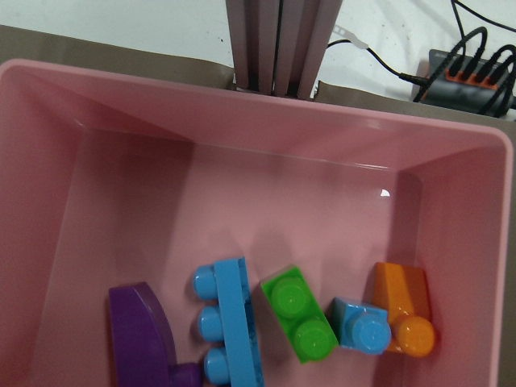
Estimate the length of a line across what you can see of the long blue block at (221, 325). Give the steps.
Real size ≈ 4.1 cm
Edge pixels: (199, 329), (254, 321)
Size in pixels = √((254 − 199)² + (329 − 321)²) = 56 px
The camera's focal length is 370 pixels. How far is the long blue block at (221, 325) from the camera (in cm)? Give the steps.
Distance = focal length × real size / size in pixels = 370 × 4.1 / 56 = 27.1 cm
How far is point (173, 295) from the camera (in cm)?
30.3
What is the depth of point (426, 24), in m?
0.457
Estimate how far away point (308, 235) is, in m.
0.309
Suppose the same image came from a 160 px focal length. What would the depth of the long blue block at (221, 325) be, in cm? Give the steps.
Distance = focal length × real size / size in pixels = 160 × 4.1 / 56 = 11.7 cm
